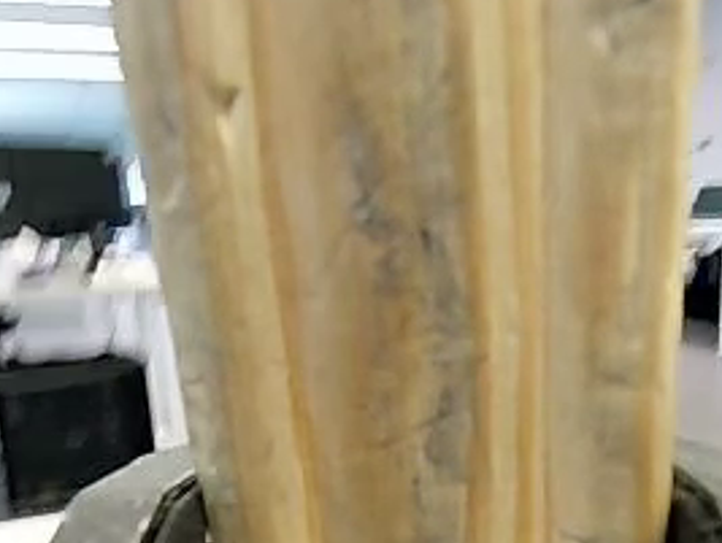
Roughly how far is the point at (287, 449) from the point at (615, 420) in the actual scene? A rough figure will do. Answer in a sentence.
The segment joining the point at (287, 449) and the point at (615, 420) has a length of 28 millimeters.
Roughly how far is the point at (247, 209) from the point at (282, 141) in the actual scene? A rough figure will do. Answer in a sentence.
The segment joining the point at (247, 209) and the point at (282, 141) has a length of 6 millimeters.
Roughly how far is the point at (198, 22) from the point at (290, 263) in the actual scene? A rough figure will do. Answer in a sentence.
The segment joining the point at (198, 22) and the point at (290, 263) has a length of 19 millimeters.
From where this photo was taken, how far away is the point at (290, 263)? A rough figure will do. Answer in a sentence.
The distance between the lens and the point at (290, 263) is 68 millimeters.
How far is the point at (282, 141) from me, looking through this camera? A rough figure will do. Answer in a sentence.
The camera is separated from the point at (282, 141) by 67 millimeters.
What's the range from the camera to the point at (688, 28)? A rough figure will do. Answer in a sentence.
From where the picture was taken, the point at (688, 28) is about 65 millimeters away.
